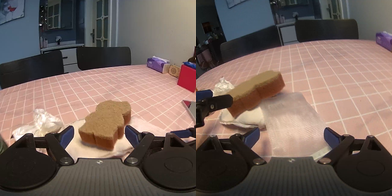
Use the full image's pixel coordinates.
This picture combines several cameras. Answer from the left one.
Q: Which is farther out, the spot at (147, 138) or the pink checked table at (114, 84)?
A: I think the pink checked table at (114, 84).
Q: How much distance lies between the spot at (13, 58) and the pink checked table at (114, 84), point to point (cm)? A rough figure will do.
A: Looks like 173 centimetres.
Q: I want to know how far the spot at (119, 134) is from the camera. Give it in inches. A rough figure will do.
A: Maybe 7 inches.
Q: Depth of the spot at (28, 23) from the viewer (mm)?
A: Approximately 1184 millimetres.
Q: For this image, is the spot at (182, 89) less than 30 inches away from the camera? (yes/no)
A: Yes.
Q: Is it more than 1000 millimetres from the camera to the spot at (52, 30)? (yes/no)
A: Yes.
